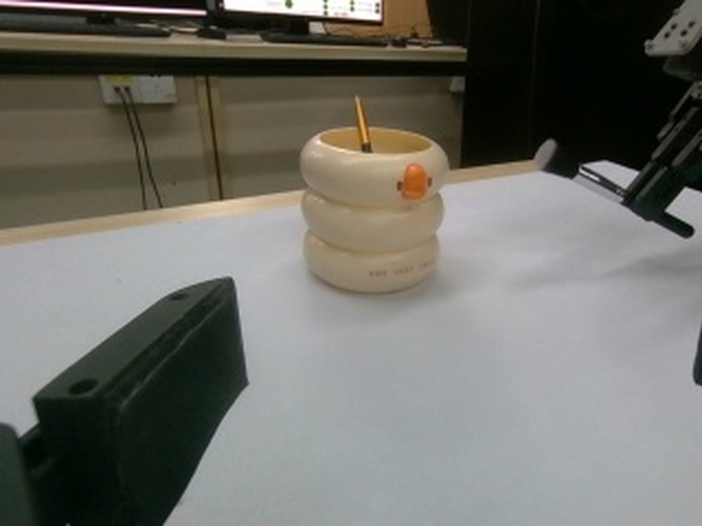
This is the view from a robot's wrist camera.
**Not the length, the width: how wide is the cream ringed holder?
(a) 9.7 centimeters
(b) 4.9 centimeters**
(a)

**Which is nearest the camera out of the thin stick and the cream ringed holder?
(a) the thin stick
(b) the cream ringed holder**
(b)

